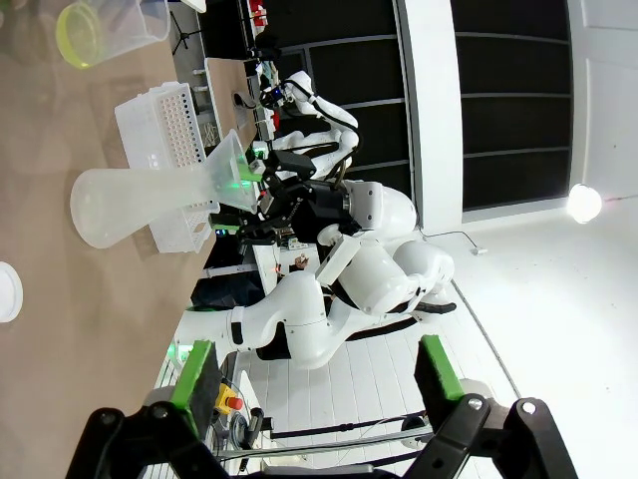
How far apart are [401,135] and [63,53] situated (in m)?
4.82

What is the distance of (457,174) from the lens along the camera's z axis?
479.8cm

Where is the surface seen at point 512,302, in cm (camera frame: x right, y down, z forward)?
(212.4, 61.7, 350.5)

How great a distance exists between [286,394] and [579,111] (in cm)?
577.9

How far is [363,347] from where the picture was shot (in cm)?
334.2

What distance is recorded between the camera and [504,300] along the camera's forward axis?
3567 millimetres

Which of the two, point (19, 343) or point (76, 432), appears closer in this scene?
point (19, 343)

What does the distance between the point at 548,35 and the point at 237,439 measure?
235.78 inches

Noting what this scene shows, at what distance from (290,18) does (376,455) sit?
4.65 metres

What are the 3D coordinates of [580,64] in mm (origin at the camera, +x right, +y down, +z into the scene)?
(4032, -2782, 3953)

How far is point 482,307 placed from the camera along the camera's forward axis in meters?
3.57

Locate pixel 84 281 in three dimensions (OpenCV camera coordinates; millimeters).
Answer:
(-280, 43, 370)

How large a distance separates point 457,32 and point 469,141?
1.55 m

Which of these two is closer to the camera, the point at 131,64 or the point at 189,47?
the point at 131,64

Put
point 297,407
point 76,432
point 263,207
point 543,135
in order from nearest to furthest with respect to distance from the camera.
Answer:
point 76,432
point 263,207
point 297,407
point 543,135

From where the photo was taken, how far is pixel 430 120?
4.41m

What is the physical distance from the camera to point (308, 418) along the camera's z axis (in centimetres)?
272.3

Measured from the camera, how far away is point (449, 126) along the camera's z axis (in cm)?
445.5

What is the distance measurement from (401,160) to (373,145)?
1.526ft

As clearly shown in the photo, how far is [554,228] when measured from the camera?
458.8 cm

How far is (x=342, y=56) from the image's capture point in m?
4.17

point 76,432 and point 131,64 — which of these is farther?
point 131,64

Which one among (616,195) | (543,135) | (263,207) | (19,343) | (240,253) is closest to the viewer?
(19,343)
